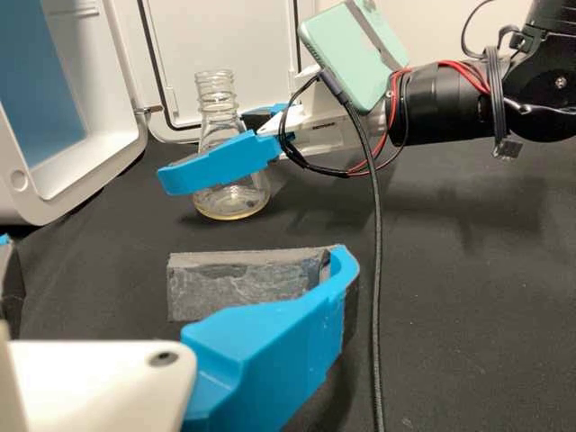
- What's the range from the camera to the surface at (427, 168)?
- Looks like 0.461 meters.
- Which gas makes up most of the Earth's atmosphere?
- Nitrogen
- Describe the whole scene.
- A robot arm with a phone-like device mounted near its gripper is reaching toward a clear glass flask on a black surface. Another gripper with blue fingers and grey pads is in the foreground. Behind the flask is a white piece of equipment or container with its door open.
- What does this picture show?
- It shows a robotic gripper with blue fingers at a clear glass flask on a dark surface, with another blue gripper in the foreground.
- distance from camera to the surface at (501, 204)?
- That's 0.377 meters.
- how far is it the surface at (349, 384) to the flask at pixel (218, 100)
- ~0.265 meters
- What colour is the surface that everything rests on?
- Black
- Which is closer to the camera if you compare the flask at pixel (218, 100) and the surface at (48, 59)?
- The flask at pixel (218, 100) is closest.
